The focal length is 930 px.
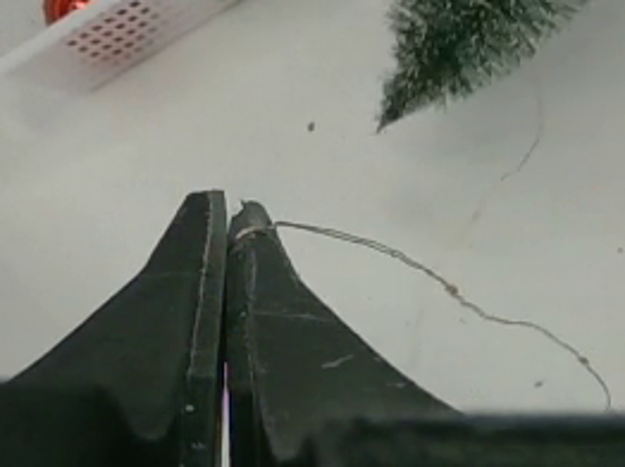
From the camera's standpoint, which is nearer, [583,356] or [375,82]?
[583,356]

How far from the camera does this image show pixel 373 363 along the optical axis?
0.281 feet

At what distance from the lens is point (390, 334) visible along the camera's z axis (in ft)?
1.71

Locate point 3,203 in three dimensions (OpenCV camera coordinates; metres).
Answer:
(-0.234, -0.022, 0.690)

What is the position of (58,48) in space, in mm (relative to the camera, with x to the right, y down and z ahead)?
(-167, -121, 593)

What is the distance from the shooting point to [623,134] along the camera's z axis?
50.0 cm

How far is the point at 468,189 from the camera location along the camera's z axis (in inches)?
20.82

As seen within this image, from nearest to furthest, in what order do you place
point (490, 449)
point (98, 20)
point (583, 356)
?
point (490, 449), point (583, 356), point (98, 20)

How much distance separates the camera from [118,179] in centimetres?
64.6

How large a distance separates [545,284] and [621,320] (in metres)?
0.04

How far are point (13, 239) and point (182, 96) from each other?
0.542ft

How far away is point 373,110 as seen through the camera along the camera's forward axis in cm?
57.2

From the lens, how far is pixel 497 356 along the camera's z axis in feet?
1.62

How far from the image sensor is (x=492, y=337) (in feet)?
1.63

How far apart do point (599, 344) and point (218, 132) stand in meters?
0.28

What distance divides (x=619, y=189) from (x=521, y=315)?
8.1 cm

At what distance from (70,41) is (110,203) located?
118 mm

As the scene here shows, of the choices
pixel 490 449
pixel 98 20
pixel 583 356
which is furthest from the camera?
pixel 98 20

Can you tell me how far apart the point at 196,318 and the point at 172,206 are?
0.53 meters

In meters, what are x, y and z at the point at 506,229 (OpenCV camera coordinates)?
(0.102, -0.003, 0.511)

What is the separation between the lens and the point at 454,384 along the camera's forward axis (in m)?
0.50
